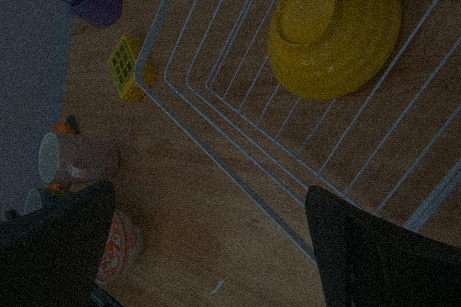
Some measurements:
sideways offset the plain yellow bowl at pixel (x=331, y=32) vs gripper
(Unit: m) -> right by 0.092 m
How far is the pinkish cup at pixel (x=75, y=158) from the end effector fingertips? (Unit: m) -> approximately 0.414 m
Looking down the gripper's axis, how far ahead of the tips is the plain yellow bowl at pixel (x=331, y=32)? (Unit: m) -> approximately 0.153 m
